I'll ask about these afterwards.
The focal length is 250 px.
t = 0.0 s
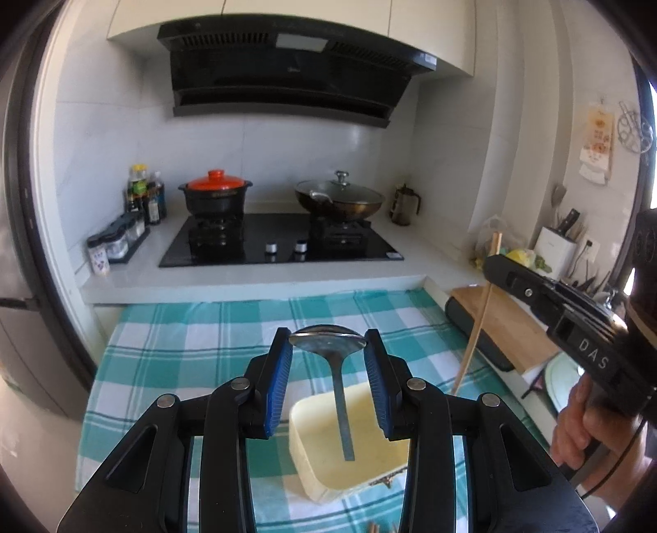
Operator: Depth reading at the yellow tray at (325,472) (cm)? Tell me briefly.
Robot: Close to 28.4cm.
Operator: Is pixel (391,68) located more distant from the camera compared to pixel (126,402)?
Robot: Yes.
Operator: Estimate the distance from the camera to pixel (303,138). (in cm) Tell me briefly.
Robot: Maybe 97.0cm.
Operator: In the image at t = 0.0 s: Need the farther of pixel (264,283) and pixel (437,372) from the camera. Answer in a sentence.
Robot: Pixel (264,283) is the more distant one.
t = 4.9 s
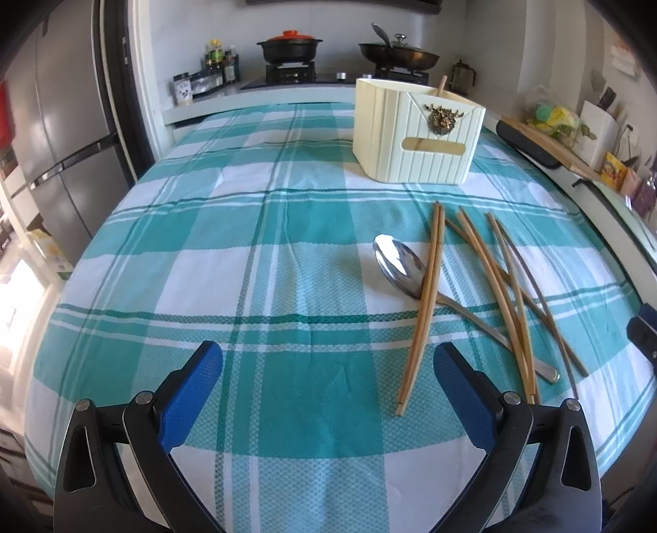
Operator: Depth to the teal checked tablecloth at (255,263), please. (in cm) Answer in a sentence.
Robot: Its depth is about 21.4cm.
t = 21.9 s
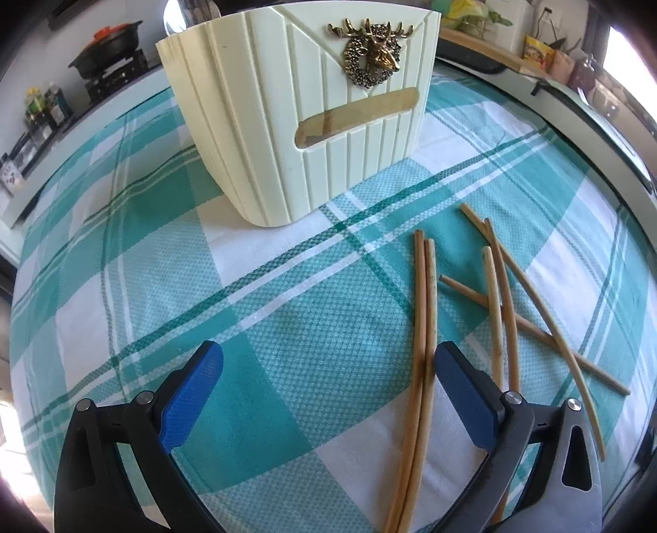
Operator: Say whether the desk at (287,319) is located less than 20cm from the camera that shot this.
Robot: Yes.
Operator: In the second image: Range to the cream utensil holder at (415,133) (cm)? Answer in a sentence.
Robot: The depth is 25.7cm.
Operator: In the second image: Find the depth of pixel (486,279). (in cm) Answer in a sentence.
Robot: It's 20.3cm away.
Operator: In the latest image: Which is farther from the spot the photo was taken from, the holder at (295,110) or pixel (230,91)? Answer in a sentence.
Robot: The holder at (295,110) is more distant.
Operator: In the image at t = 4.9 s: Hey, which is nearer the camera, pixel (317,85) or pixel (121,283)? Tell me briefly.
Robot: Pixel (121,283), it seems.
